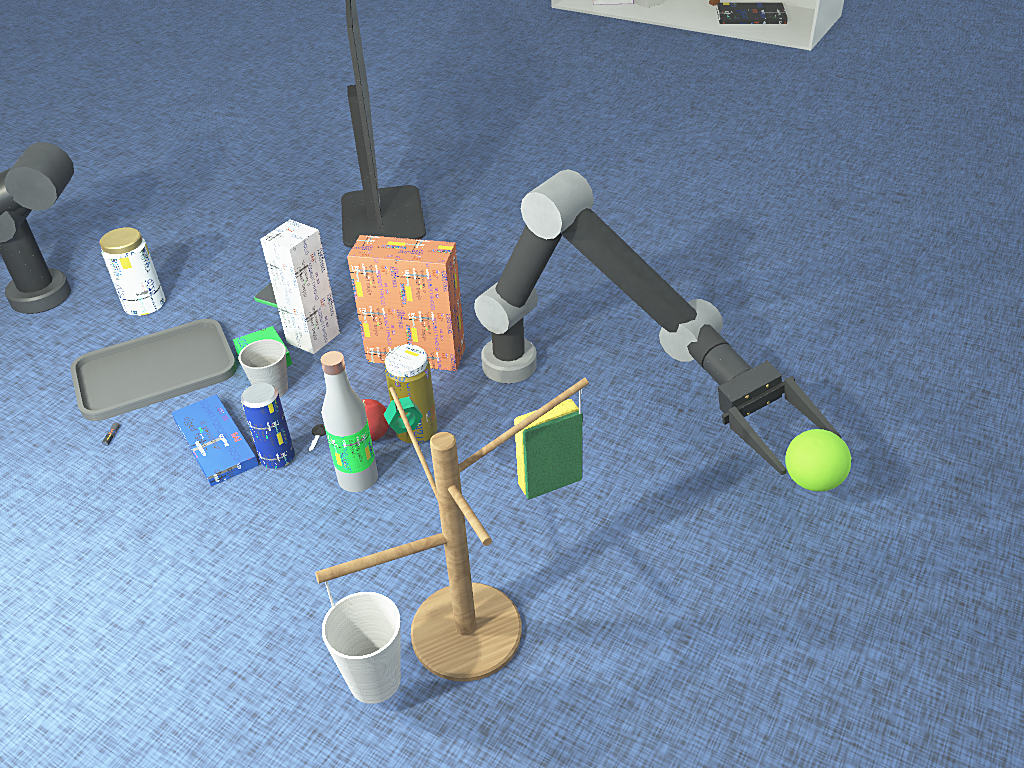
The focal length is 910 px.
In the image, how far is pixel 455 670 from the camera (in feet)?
3.604

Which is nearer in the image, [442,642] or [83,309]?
[442,642]

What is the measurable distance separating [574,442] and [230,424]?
65.4 centimetres

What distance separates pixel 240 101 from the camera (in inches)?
94.51

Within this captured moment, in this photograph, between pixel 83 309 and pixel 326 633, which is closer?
pixel 326 633

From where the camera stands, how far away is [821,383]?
4.860 feet

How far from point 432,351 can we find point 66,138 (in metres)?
1.355

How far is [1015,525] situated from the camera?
1248 millimetres

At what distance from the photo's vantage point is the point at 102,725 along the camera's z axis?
1.077m

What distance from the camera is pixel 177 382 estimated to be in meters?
1.541

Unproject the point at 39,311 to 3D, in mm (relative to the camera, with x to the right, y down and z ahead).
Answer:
(-886, -136, 1708)

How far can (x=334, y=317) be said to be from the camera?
1.602m

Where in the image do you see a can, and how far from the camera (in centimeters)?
(268,425), 132.1 centimeters

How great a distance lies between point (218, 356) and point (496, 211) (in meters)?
0.667

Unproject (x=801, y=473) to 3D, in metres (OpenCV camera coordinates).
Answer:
(0.378, 0.117, 1.190)

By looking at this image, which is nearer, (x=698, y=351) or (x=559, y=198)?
(x=559, y=198)

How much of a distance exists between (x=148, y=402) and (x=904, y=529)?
3.860ft

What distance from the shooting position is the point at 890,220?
1.842 meters

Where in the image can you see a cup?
(362,636)
